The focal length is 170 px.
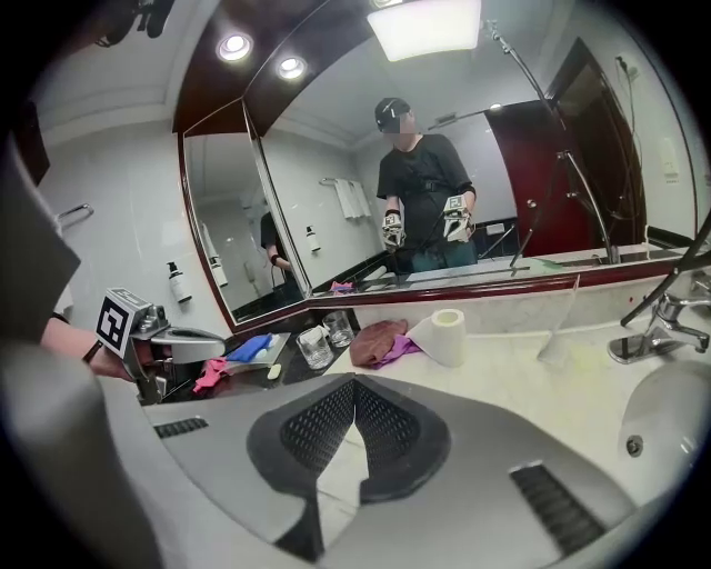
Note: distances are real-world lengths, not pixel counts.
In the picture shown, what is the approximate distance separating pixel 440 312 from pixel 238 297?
1908 mm

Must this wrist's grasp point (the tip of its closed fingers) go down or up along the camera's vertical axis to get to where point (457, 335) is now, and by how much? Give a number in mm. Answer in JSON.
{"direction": "down", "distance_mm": 32}

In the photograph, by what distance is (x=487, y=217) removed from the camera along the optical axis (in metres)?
1.740

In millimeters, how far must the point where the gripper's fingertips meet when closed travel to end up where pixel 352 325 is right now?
462

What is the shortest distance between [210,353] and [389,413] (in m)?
0.241

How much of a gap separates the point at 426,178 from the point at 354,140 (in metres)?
1.307

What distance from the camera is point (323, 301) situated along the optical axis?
0.598 m

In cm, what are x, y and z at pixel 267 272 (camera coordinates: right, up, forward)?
(-107.6, 19.2, 186.9)

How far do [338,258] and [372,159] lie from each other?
126.0 cm

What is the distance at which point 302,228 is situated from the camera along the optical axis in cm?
103.2

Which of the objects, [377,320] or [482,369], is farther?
[377,320]

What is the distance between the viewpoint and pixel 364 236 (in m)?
1.645

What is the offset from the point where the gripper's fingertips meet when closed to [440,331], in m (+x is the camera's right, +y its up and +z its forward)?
(0.163, -0.027, 0.181)

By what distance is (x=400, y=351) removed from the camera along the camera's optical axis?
1.187ft

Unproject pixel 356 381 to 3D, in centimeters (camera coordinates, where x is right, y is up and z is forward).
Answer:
(0.0, -5.9, 9.8)

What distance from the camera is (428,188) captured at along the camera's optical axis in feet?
2.602

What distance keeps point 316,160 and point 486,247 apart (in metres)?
2.295

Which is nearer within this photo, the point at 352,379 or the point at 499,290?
the point at 352,379

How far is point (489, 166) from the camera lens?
144.3 cm

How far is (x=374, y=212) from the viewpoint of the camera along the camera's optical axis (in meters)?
1.834

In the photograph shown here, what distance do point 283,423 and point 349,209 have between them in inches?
60.71

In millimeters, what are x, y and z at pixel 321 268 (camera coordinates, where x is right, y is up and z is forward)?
(-242, 141, 1137)

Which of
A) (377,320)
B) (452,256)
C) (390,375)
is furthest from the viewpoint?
(452,256)

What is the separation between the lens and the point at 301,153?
1.069m

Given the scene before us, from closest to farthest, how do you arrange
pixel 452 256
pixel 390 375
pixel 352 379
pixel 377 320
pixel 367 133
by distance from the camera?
pixel 352 379 < pixel 390 375 < pixel 377 320 < pixel 452 256 < pixel 367 133

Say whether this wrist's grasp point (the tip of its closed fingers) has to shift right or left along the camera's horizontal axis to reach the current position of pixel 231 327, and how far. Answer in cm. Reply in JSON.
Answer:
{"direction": "left", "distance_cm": 55.8}

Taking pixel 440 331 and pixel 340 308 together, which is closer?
pixel 440 331
